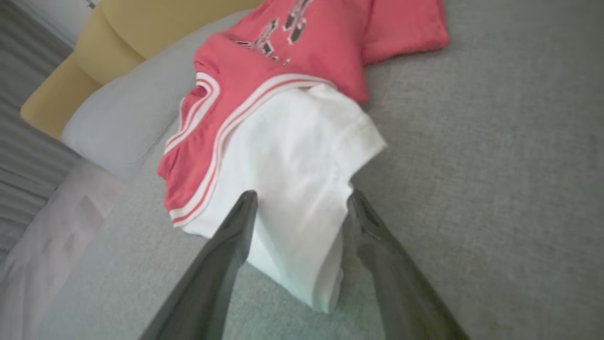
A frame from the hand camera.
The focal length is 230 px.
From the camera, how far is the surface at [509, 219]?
It's roughly 8 cm from the lens.
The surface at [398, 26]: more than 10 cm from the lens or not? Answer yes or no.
Yes.
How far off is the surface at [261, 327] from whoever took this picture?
11 cm, roughly.
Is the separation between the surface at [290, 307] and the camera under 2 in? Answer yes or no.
No.
